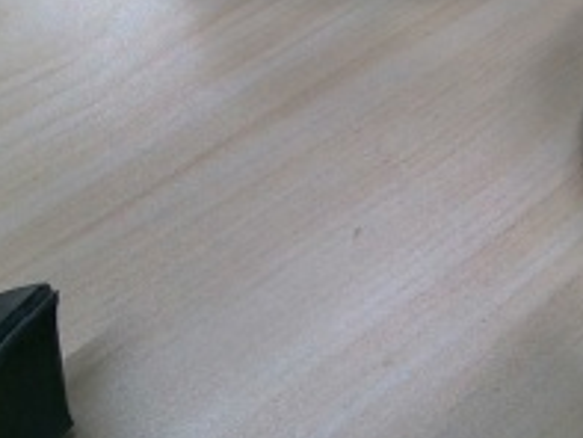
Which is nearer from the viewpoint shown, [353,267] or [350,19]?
[353,267]

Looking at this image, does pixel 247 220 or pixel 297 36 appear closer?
pixel 247 220

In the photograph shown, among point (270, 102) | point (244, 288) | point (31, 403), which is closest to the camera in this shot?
point (31, 403)

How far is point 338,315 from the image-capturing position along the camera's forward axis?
0.351ft

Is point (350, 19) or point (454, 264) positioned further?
point (350, 19)

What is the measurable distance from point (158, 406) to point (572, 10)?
0.407 ft

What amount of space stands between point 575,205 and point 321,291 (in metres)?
0.051

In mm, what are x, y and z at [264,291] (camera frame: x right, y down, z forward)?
(-5, 12, 109)

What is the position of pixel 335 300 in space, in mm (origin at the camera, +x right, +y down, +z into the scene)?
(7, 14, 108)

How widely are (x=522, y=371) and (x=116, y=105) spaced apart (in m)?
0.091

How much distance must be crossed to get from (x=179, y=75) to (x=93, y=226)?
1.52 inches

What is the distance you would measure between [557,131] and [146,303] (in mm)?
86

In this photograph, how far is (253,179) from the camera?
0.398 ft

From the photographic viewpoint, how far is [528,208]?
0.120m

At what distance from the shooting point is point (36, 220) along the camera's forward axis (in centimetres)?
11.5

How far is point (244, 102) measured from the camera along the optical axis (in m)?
0.131

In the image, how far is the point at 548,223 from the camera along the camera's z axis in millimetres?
118

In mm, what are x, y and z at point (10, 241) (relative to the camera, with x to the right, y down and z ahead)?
(-50, 4, 113)

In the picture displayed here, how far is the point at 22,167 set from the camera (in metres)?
0.121

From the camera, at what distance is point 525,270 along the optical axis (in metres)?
0.113

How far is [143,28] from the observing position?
14.2cm

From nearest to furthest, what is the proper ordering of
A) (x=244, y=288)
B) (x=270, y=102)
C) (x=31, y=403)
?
(x=31, y=403), (x=244, y=288), (x=270, y=102)

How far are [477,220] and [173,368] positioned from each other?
0.060 m
